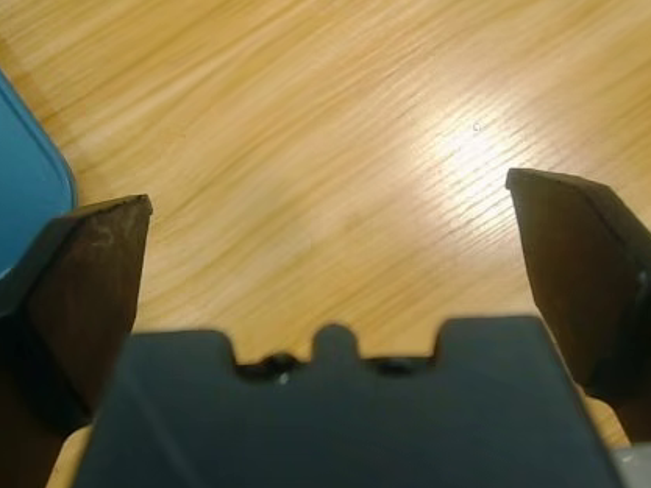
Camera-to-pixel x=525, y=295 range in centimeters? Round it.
23 centimetres.
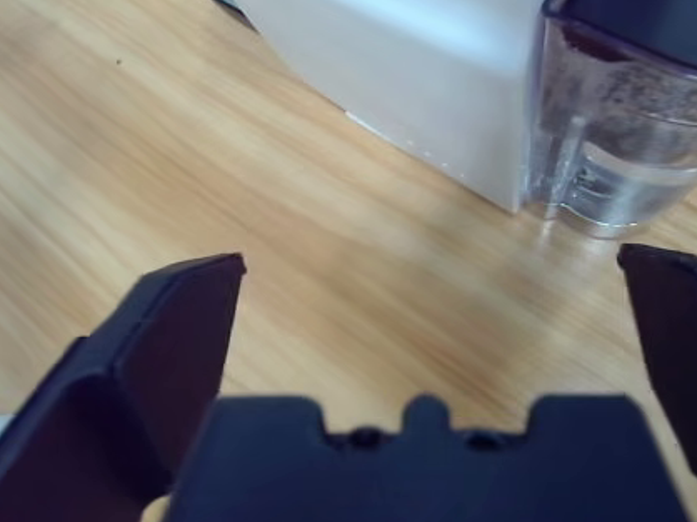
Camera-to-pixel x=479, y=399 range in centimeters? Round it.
26 centimetres.
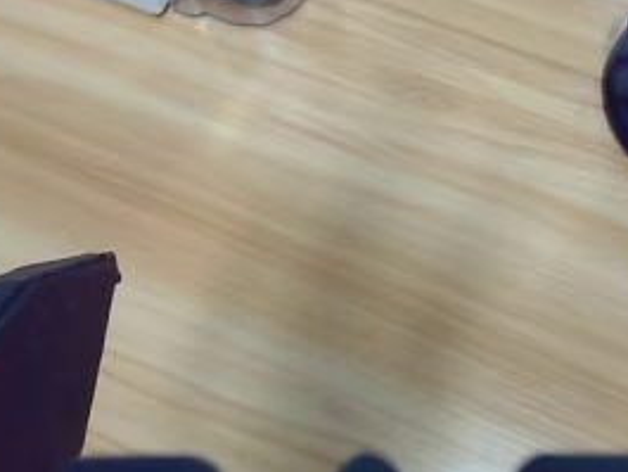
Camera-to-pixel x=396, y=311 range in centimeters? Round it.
33 centimetres.
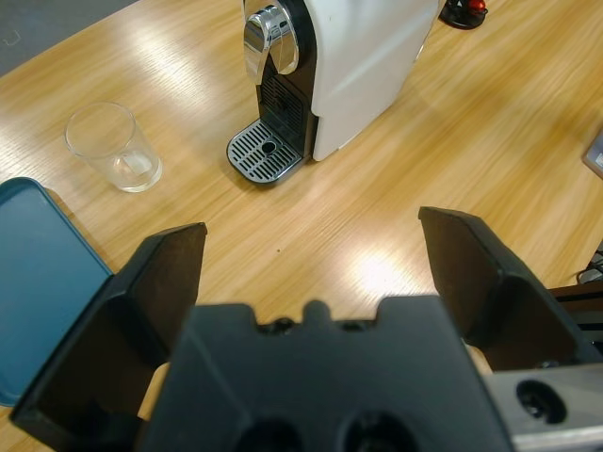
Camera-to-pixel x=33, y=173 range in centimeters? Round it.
36 centimetres.
